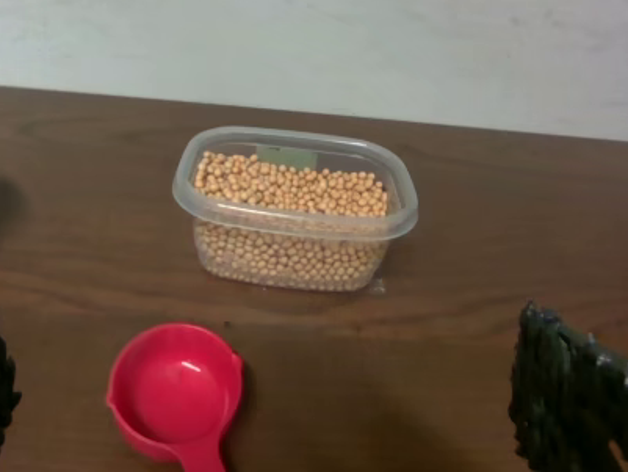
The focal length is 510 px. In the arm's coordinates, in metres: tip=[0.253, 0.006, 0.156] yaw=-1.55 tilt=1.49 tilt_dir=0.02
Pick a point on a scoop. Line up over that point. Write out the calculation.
Scoop: pixel (174, 391)
Where the gripper would land: below the picture
Error right in the picture ≈ -0.032 m
Error up in the picture ≈ 0.112 m
Picture right, in the arm's axes = (cos(yaw), sin(yaw)) = (cos(-1.55), sin(-1.55)) = (0.021, -1.000)
Picture up, in the arm's axes = (-sin(yaw), cos(yaw)) = (1.000, 0.021)
Move = error right × picture right + error up × picture up = -0.032 × (0.021, -1.000) + 0.112 × (1.000, 0.021) = (0.111, 0.034) m
New position = tip + move = (0.253, 0.006) + (0.111, 0.034) = (0.364, 0.040) m
Distance to move = √(0.111² + 0.034²) = 0.116 m
Lined up before the move (within 0.02 m)? 0.116 ≥ 0.02, so no
